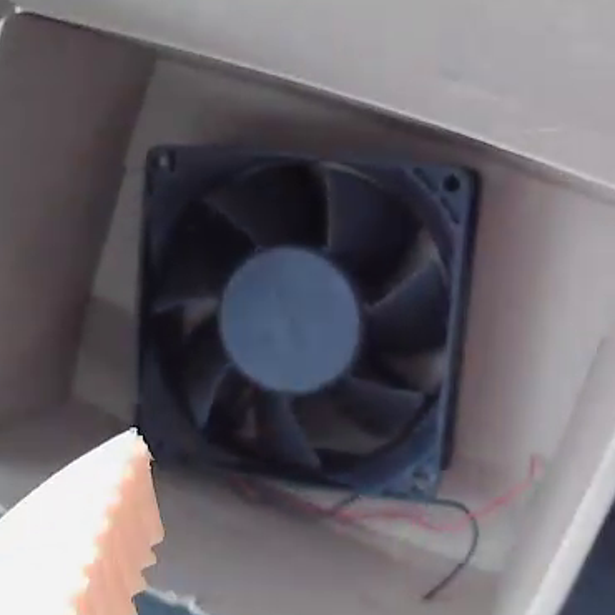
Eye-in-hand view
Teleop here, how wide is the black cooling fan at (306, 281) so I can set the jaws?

Best guess: 9 cm.

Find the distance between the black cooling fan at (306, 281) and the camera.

Its depth is about 25 cm.

